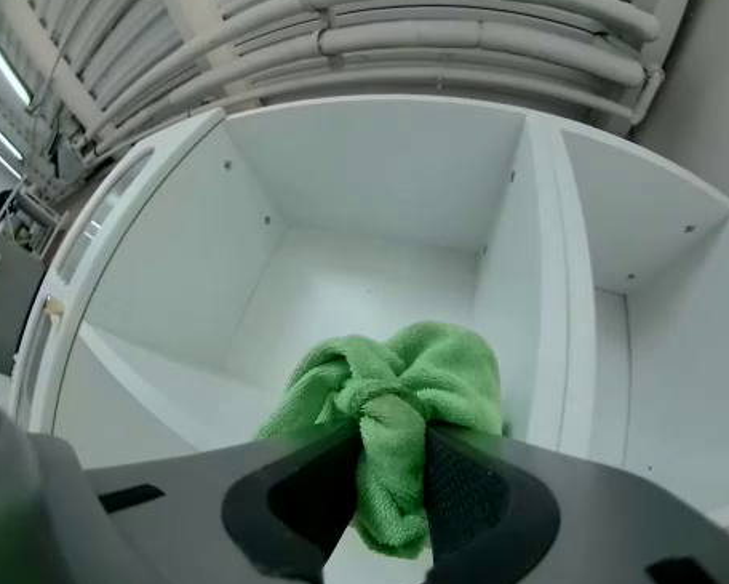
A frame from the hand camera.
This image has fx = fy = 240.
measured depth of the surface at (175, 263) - 29.3 cm
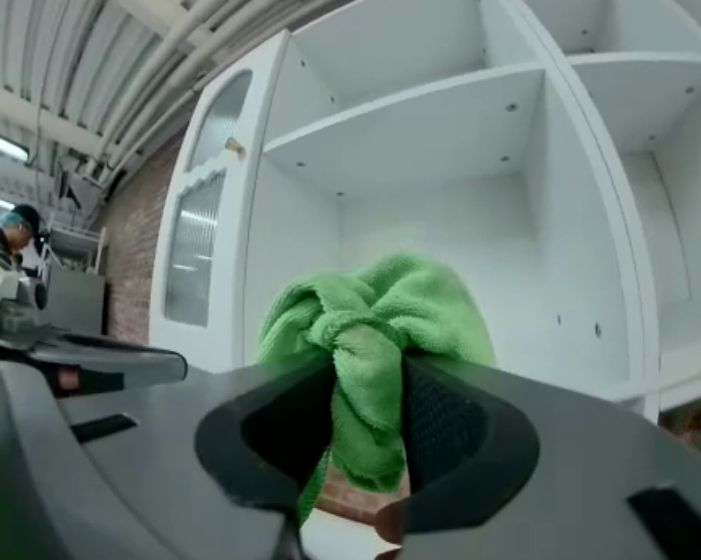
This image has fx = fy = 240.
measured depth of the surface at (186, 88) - 104.8 cm
